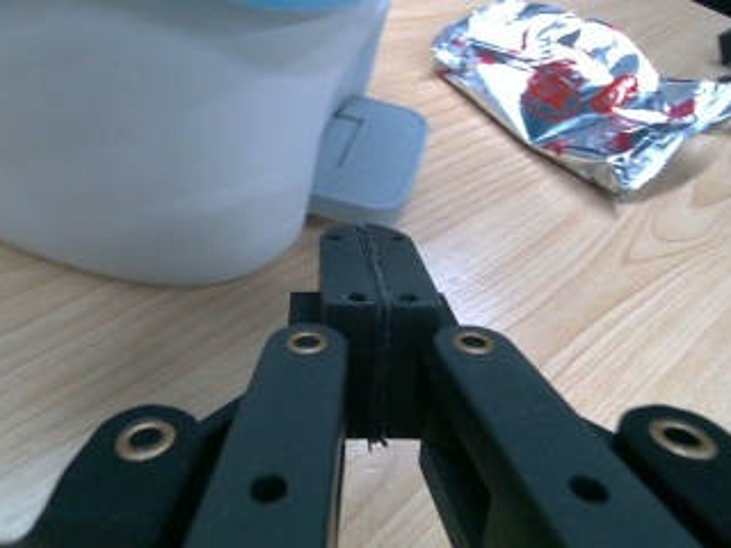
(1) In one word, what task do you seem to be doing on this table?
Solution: Tidying
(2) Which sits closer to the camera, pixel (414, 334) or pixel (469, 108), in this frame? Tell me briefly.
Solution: Pixel (414, 334) is the nearer one.
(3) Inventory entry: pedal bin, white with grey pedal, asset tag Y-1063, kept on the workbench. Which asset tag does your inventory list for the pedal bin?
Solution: The pedal bin's asset tag is Y-1063.
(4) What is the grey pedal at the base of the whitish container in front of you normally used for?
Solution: It is normally pressed to open the container's lid.
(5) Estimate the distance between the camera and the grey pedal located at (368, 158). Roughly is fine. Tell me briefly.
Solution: It's roughly 201 millimetres from the lens.
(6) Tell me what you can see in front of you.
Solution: Your closed black gripper is over a light wood-grain surface, with a whitish container that has a grey pedal on the left and a crumpled silver wrapper with red markings on the right.
